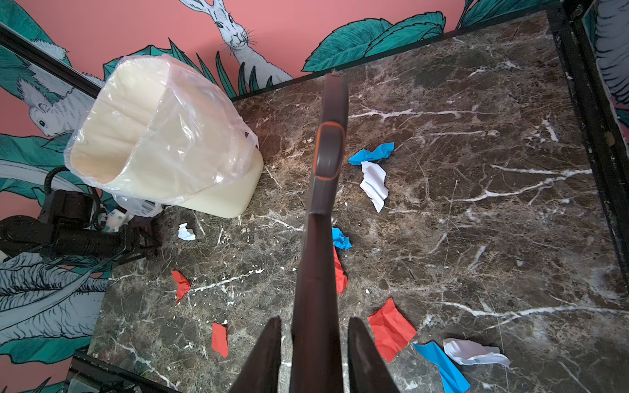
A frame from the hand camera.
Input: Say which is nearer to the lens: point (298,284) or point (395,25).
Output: point (298,284)
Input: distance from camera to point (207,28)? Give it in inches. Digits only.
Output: 21
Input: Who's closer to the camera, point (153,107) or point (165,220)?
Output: point (153,107)
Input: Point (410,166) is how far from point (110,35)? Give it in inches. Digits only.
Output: 31
